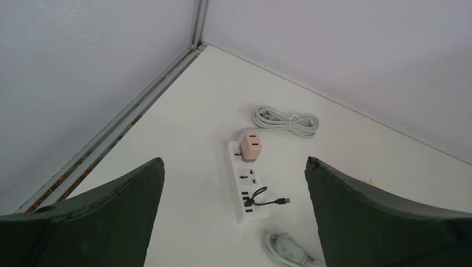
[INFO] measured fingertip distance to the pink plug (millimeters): 282
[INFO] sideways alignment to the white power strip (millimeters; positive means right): 16
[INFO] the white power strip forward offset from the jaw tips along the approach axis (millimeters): 129
